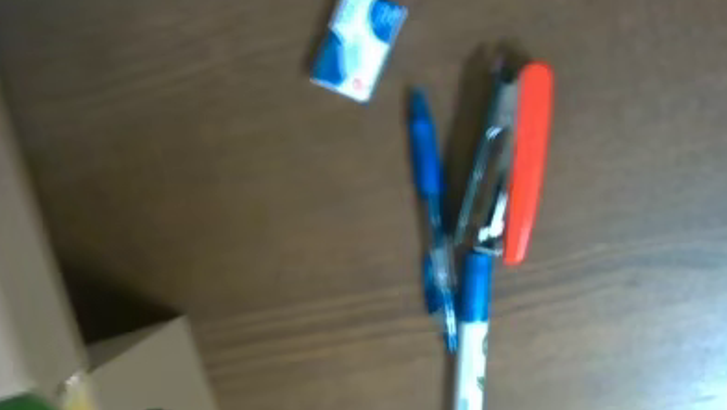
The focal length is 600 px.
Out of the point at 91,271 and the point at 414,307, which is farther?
the point at 91,271

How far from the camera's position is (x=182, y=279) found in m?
0.362

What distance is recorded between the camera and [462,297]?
0.325m

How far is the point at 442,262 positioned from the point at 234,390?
15.0 cm

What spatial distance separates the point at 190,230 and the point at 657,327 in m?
0.270

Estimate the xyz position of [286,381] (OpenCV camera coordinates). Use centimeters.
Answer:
(-4.5, 10.5, 35.9)

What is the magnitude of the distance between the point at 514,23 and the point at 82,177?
263mm

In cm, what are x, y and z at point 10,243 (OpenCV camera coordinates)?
(-15.1, 1.7, 26.4)

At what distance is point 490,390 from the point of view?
340 mm

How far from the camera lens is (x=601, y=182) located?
0.317 metres

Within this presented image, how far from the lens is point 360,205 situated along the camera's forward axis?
13.36 inches

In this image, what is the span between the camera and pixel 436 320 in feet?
1.115

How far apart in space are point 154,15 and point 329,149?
4.86 inches

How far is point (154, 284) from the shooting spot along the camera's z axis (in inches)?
14.37

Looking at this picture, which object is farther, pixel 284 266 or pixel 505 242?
pixel 284 266

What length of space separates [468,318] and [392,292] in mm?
46

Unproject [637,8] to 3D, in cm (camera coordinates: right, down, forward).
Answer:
(14.1, -10.1, 30.4)

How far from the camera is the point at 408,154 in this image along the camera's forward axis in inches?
13.04

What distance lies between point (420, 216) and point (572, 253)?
0.281 feet

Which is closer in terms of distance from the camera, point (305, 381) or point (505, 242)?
point (505, 242)

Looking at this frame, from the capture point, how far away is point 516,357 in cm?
33.5
